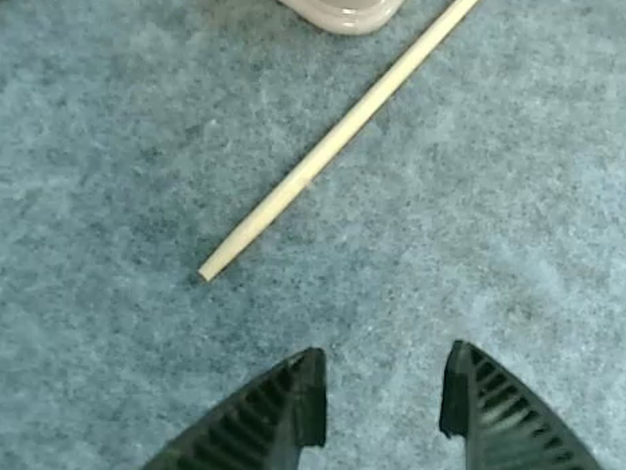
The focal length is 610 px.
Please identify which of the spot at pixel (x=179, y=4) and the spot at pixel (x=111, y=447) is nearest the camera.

The spot at pixel (x=111, y=447)

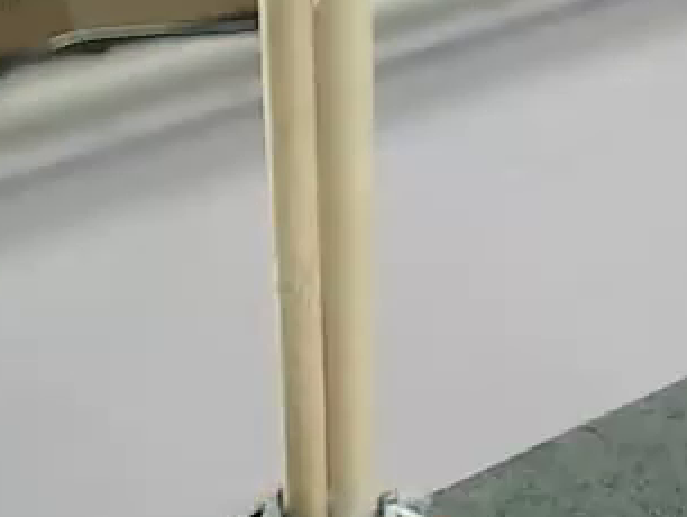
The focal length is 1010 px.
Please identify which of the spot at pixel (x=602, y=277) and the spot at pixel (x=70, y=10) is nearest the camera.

The spot at pixel (x=70, y=10)

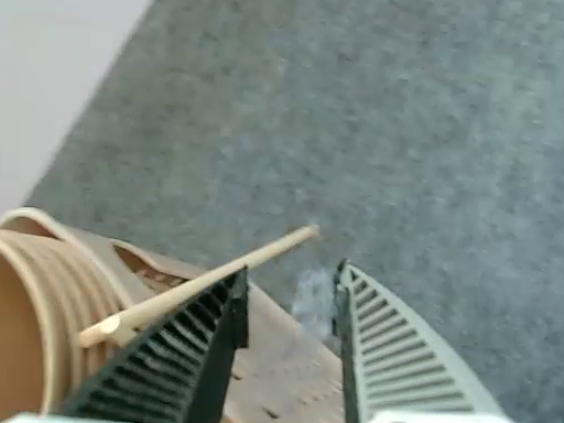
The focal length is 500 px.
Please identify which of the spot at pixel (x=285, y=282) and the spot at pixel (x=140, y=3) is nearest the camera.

The spot at pixel (x=285, y=282)

